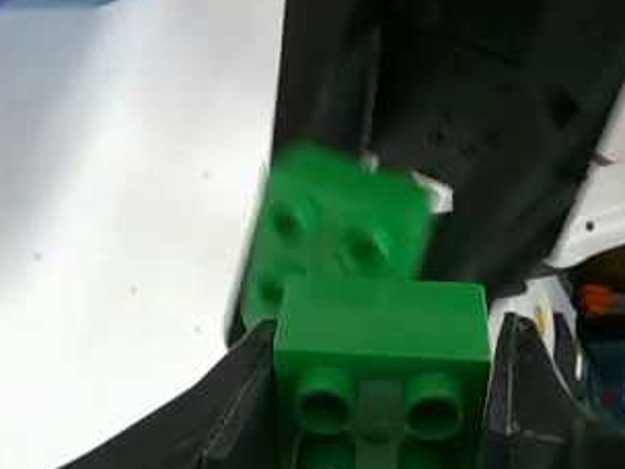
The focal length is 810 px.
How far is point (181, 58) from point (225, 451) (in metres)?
0.444

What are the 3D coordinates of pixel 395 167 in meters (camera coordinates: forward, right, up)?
(0.229, 0.024, 0.019)

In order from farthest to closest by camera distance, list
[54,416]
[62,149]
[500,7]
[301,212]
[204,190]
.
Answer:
[204,190]
[62,149]
[54,416]
[500,7]
[301,212]

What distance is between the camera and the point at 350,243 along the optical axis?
0.515ft

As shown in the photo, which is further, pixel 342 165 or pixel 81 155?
pixel 81 155

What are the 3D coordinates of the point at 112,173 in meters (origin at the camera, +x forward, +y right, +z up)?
(0.440, -0.106, 0.032)

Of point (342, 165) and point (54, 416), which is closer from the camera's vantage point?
point (342, 165)

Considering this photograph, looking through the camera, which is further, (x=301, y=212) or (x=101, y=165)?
(x=101, y=165)

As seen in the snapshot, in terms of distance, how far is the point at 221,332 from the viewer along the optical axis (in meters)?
0.495

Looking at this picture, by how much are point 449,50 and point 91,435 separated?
284mm

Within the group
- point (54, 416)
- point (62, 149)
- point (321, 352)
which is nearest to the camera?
point (321, 352)

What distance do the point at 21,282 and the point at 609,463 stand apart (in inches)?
14.66

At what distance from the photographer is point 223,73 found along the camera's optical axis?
54.2cm

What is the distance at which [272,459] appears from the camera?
0.119 m

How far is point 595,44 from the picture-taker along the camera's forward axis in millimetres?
160

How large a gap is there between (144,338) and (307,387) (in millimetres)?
335

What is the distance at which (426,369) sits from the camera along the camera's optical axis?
0.392 feet

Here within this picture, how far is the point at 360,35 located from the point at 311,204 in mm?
49

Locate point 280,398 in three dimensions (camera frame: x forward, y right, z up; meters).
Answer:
(0.125, -0.005, -0.025)

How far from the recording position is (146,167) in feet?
1.524

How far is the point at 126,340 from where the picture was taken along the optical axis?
0.428 metres

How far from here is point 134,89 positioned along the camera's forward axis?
0.465 meters
